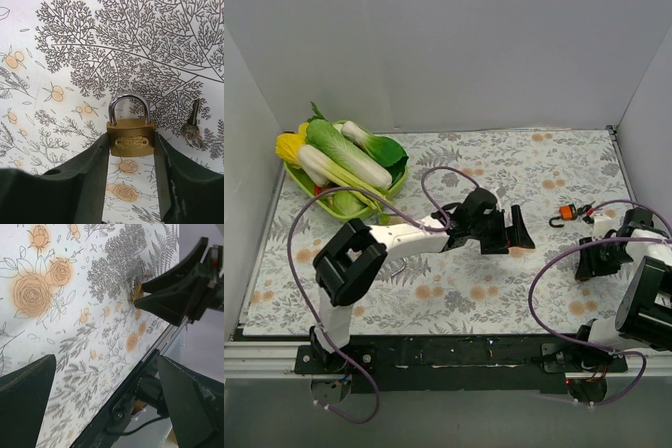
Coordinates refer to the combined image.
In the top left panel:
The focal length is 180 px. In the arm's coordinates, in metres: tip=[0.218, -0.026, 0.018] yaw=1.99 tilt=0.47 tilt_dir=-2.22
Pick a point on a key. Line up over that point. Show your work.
Key: pixel (192, 128)
Where the gripper would land: (132, 137)
Gap right in the picture ~ 0.046 m
Gap up in the picture ~ 0.010 m
Picture right, in the arm's axes = (cos(yaw), sin(yaw)) = (cos(1.99), sin(1.99)) = (-0.407, 0.913)
Picture up, in the arm's axes = (-sin(yaw), cos(yaw)) = (-0.913, -0.407)
Move = gap right * picture right + gap up * picture up = 0.046 * (-0.407, 0.913) + 0.010 * (-0.913, -0.407) = (-0.028, 0.038) m
New position = tip + move = (0.218, -0.026) + (-0.028, 0.038) = (0.190, 0.012) m
Length of the move = sqrt((-0.028)**2 + 0.038**2) = 0.047 m
Lined up before the move (within 0.02 m)? 0.047 >= 0.02, so no
